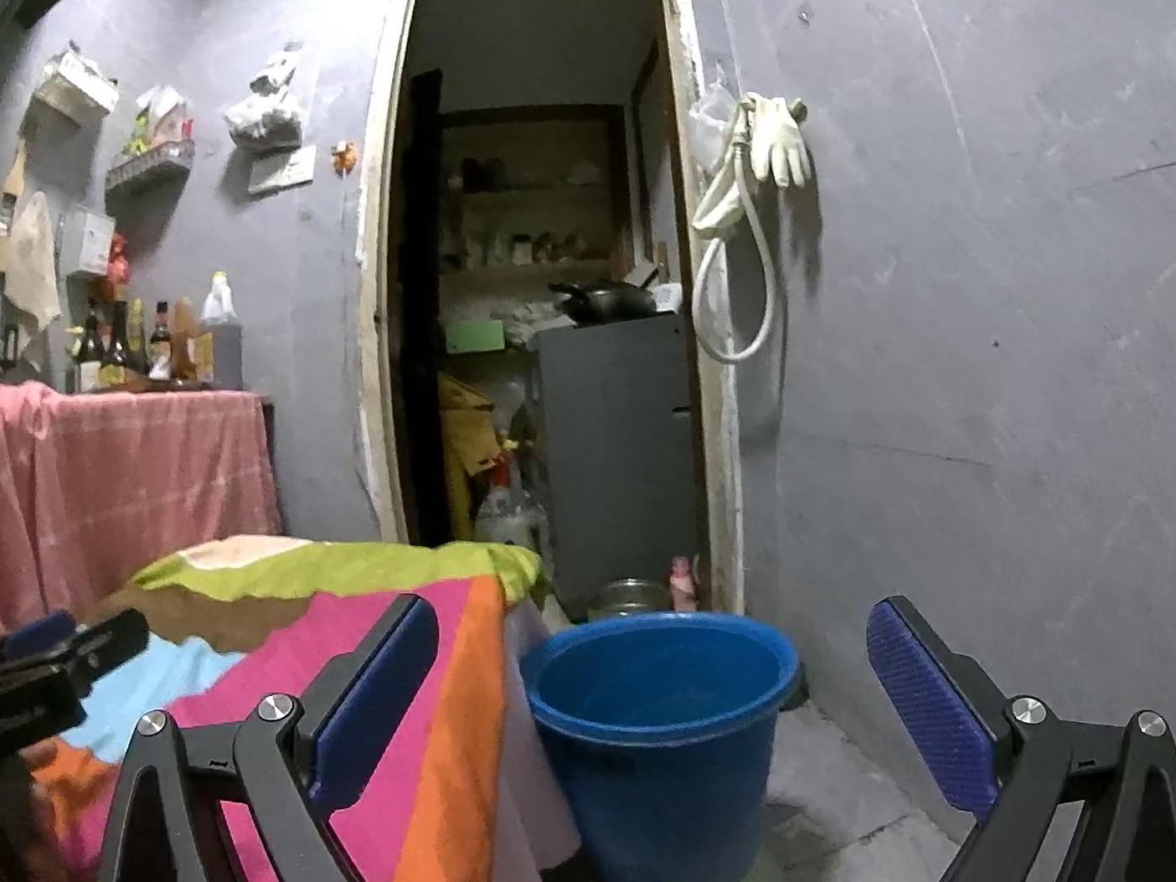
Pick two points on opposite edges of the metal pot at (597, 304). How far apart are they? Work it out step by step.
Actual size ≈ 29.1 cm
Opposite edges: (563, 304), (654, 300)
Apparent size = sqrt((654 - 563)^2 + (304 - 300)^2) = 91 px
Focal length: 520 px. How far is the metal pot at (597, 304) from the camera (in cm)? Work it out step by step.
Distance from the camera = focal length * actual size / apparent size = 520 * 29.1 / 91 = 166.3 cm
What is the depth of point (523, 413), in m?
1.933
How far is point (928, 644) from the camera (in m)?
0.088
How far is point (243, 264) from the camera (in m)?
0.790
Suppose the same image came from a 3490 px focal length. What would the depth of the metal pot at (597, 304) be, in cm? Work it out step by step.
Distance from the camera = focal length * actual size / apparent size = 3490 * 29.1 / 91 = 1116.0 cm
